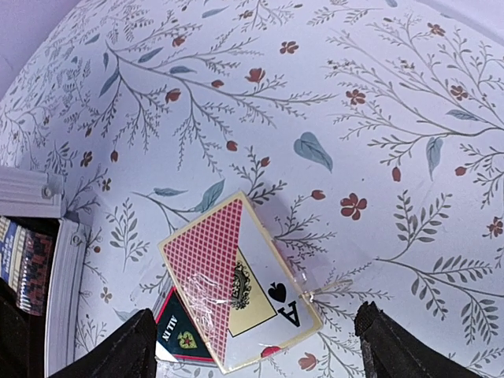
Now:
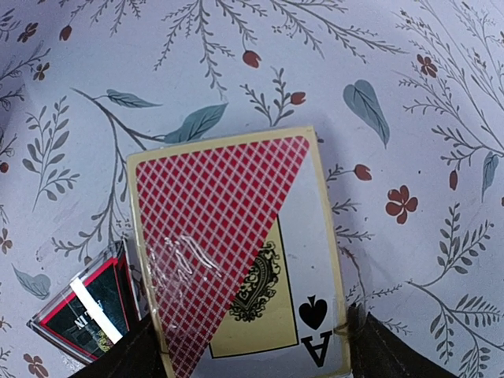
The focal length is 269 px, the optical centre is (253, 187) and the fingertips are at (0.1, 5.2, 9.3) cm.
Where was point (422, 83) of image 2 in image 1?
[353, 113]
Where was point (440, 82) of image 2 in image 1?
[369, 104]
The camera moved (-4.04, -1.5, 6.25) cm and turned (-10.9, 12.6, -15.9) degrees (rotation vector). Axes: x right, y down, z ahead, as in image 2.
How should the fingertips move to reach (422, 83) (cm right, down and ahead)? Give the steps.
Match in image 1: (353, 113)
Lens distortion: too large to triangulate
Depth by eye ≈ 11.5 cm
Right of the camera ≈ 8.9 cm
Down from the camera ≈ -5.5 cm
Offset = (right, down, depth) − fingertips = (8.9, -5.5, 11.5) − (0.1, 5.2, 9.3) = (8.8, -10.7, 2.2) cm
Between the fingers? no
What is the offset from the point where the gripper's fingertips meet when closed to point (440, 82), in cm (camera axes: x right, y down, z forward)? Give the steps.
Match in image 1: (369, 104)
Lens distortion: too large to triangulate
Depth by eye ≈ 11.6 cm
Right of the camera ≈ 10.4 cm
Down from the camera ≈ -5.8 cm
Offset = (right, down, depth) − fingertips = (10.4, -5.8, 11.6) − (0.1, 5.2, 9.3) = (10.3, -11.0, 2.3) cm
Between the fingers? no
